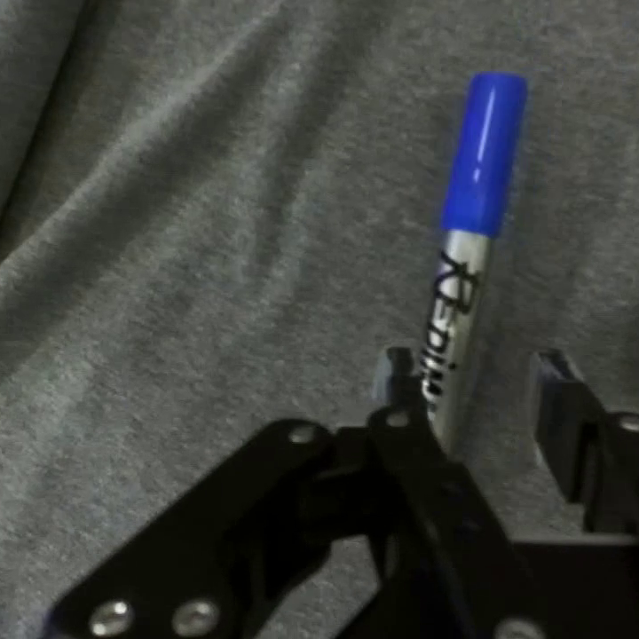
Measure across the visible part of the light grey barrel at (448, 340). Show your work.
Actual size ~ 1.4 cm
Endpoints: (424, 336), (470, 344)
Apparent size = sqrt((470 - 424)**2 + (344 - 336)**2) = 47 px
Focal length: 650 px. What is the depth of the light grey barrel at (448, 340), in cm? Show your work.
Depth = focal length * actual size / apparent size = 650 * 1.4 / 47 = 19.4 cm
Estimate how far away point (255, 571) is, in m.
0.10
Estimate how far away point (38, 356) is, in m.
0.24
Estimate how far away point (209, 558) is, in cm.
8.8
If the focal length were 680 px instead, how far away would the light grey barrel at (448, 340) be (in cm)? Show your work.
Depth = focal length * actual size / apparent size = 680 * 1.4 / 47 = 20.3 cm
